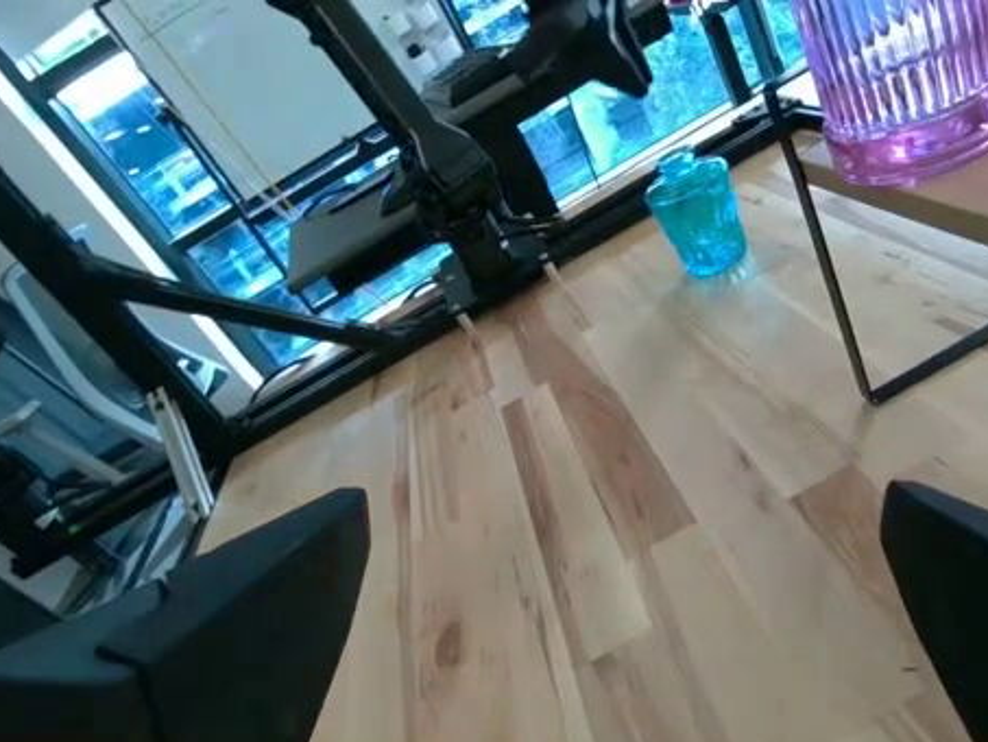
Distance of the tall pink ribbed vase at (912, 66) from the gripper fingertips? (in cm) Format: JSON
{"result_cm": 20}
